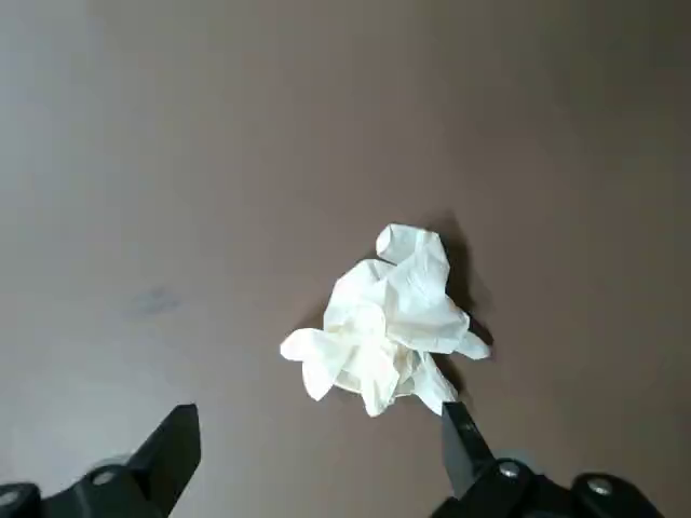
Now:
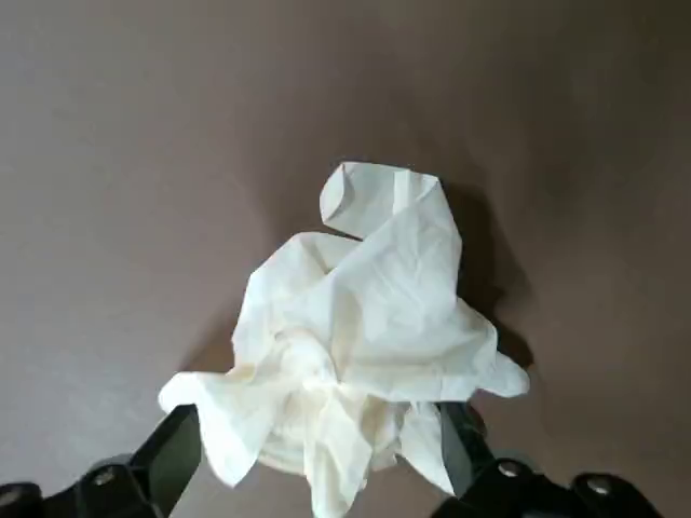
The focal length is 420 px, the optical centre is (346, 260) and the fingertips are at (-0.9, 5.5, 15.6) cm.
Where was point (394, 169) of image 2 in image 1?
[416, 229]
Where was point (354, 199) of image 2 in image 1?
[395, 243]
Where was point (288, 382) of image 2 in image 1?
[356, 338]
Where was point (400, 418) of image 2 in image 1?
[414, 364]
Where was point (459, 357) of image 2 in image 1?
[448, 330]
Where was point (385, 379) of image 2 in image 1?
[408, 335]
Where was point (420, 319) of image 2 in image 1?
[426, 307]
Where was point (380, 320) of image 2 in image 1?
[405, 305]
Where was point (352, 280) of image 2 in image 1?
[394, 281]
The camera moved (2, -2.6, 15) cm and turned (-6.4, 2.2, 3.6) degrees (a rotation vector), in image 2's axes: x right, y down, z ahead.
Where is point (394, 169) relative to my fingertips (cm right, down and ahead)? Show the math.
Same point in image 1: (416, 229)
Lens distortion: small
With the camera's turn undone = (416, 229) rotated by (6.4, -2.2, -3.6) degrees = (397, 178)
Parallax in y = 178 - 169 = 9 px, too small to triangulate
Depth: about 17.0 cm
Right of the camera = (x - centre x) * depth / focal length = (394 - 346) * 17.0 / 420 = 1.9 cm
Down from the camera = (y - centre y) * depth / focal length = (169 - 260) * 17.0 / 420 = -3.7 cm
From the fingertips = (right, down, depth) - fingertips = (1.9, -3.7, 17.0) - (-0.9, 5.5, 15.6) = (2.8, -9.2, 1.4) cm
If I closed now, would that point be between the fingertips? no
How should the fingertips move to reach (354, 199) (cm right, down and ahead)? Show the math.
Same point in image 1: (395, 243)
Lens distortion: small
With the camera's turn undone = (395, 243) rotated by (6.4, -2.2, -3.6) degrees = (377, 193)
Parallax in x = 377 - 354 = 23 px
Pixels from centre = 377 - 346 = 31 px
Depth = (focal length * move right - pixels from centre * move ahead) / parallax = (420 * 2 - 31 * 15) / 23 = (840 - 465) / 23 = 375 / 23 = 16.3 cm
Right of the camera = (x - centre x) * depth / focal length = (354 - 346) * 16.3 / 420 = 0.3 cm
Down from the camera = (y - centre y) * depth / focal length = (199 - 260) * 16.3 / 420 = -2.4 cm
From the fingertips = (right, down, depth) - fingertips = (0.3, -2.4, 16.3) - (-0.9, 5.5, 15.6) = (1.2, -7.9, 0.7) cm
If I closed now, would that point be between the fingertips? no
